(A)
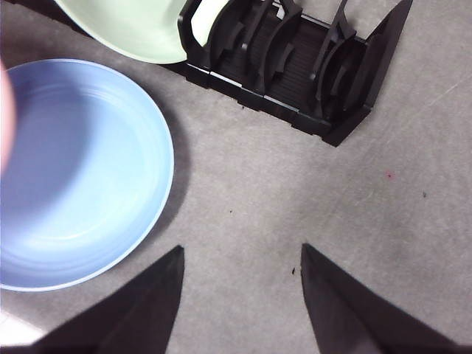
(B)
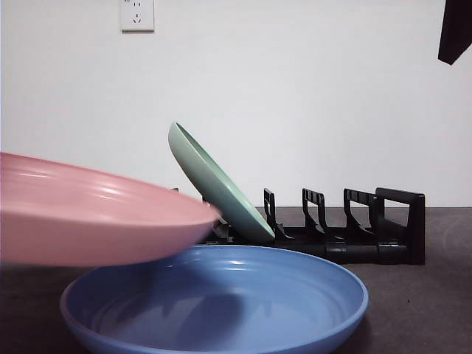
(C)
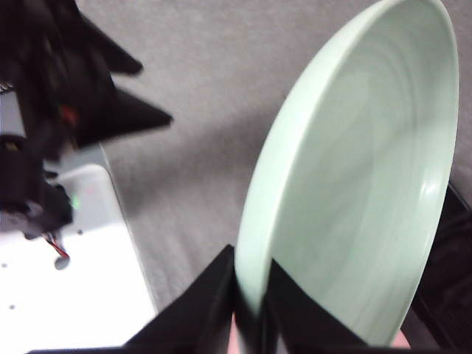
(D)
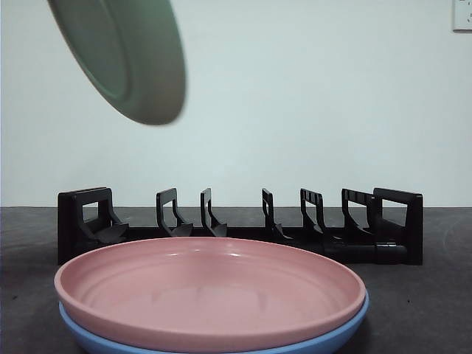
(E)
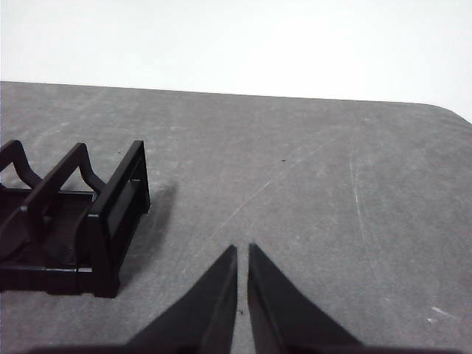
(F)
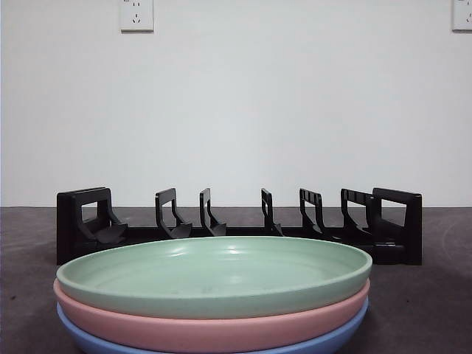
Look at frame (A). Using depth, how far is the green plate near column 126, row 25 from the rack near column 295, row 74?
about 163 mm
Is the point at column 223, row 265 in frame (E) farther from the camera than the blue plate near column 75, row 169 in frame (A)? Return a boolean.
false
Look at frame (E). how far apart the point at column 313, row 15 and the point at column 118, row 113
about 406 mm
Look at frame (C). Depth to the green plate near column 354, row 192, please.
about 166 mm
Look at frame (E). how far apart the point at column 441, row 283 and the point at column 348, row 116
about 408 mm
